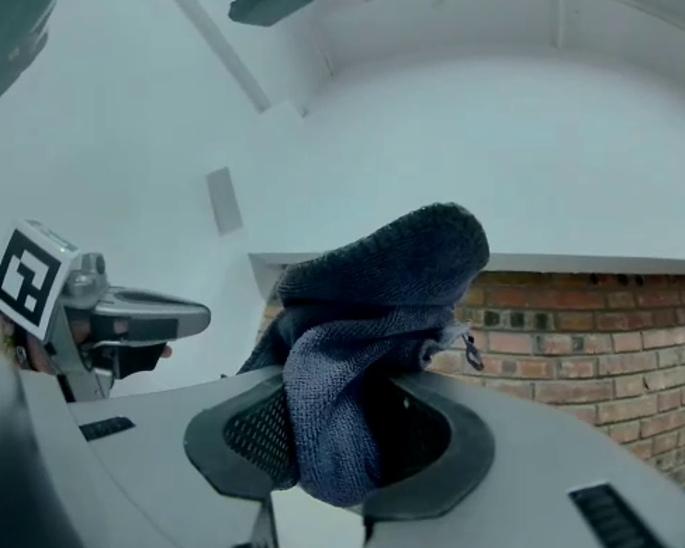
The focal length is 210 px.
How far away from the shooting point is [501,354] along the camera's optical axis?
44.1 centimetres

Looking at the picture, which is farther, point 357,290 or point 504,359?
point 504,359

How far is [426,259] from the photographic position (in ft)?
0.275

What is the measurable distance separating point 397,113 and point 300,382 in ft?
3.173

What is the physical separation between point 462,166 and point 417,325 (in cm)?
59.7

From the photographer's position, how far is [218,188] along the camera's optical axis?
68.7 centimetres

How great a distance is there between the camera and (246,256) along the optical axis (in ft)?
2.380

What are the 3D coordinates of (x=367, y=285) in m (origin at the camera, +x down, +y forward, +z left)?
(0.005, 0.090, -0.011)

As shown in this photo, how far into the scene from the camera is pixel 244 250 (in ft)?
2.348

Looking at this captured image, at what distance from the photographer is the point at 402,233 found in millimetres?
80

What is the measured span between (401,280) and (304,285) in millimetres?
42

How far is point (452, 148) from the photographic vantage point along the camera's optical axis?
0.540 metres

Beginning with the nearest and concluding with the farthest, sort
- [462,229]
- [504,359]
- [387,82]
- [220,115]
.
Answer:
[462,229] < [504,359] < [220,115] < [387,82]

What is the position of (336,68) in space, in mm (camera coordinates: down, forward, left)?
(-1652, 1293, 35)

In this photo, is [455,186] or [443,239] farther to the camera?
[455,186]

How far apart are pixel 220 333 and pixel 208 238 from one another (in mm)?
336

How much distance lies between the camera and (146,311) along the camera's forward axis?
0.437ft

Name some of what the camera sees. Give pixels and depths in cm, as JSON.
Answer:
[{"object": "cloth", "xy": [365, 339], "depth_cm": 8.9}]
